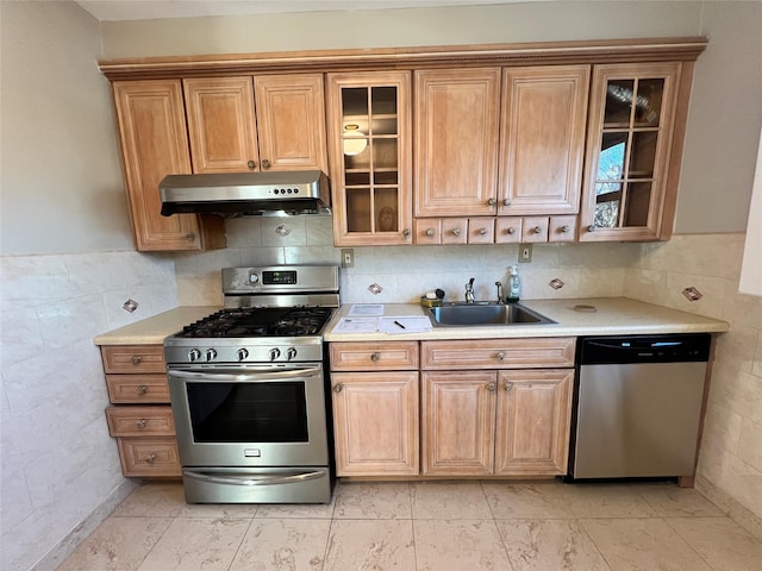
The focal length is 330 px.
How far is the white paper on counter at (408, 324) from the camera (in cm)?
173.7
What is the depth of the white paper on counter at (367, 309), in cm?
207.0
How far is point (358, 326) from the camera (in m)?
1.75
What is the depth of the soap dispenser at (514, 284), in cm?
214.3
